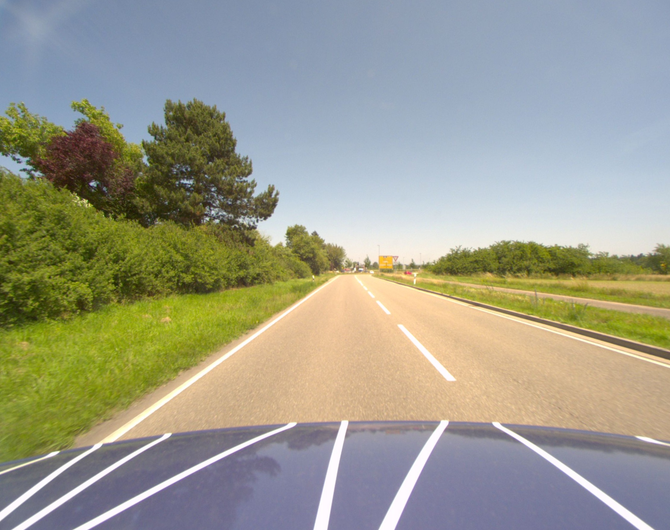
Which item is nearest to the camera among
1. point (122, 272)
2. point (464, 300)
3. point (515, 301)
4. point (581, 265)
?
point (122, 272)

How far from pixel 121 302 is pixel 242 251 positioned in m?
10.4

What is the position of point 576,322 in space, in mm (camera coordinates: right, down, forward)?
(6895, 1635, 8115)

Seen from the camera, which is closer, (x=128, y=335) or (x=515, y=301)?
(x=128, y=335)

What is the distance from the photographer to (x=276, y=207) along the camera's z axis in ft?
72.4

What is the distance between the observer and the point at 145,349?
6327 millimetres

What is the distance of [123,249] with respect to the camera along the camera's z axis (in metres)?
10.4

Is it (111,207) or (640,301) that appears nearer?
(640,301)

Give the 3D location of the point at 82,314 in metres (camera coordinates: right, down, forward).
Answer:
(-7.44, 1.46, 8.96)

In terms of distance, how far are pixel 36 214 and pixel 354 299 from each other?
39.7 ft

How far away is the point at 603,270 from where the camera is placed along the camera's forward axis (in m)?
53.1

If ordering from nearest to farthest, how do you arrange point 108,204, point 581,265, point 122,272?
1. point 122,272
2. point 108,204
3. point 581,265

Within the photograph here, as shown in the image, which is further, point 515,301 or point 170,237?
point 170,237

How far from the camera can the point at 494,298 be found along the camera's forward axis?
14.5 meters

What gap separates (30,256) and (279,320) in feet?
20.5

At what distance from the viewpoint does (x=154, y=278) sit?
1224cm

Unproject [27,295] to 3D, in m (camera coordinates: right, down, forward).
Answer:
(-6.77, 0.69, 6.75)

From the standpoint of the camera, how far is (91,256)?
933 centimetres

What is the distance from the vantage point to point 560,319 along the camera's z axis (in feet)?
29.0

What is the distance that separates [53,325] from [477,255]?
72.1m

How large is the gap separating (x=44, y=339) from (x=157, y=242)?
747 centimetres

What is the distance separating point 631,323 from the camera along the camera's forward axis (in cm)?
807

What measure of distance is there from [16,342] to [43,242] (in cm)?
318
